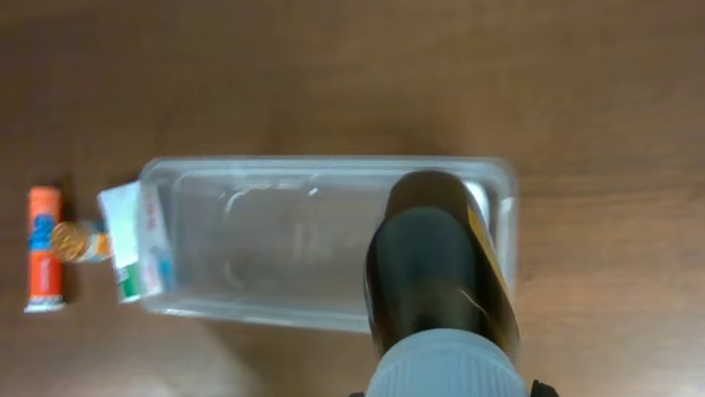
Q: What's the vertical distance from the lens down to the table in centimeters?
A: 43
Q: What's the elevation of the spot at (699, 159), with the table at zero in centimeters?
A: 0
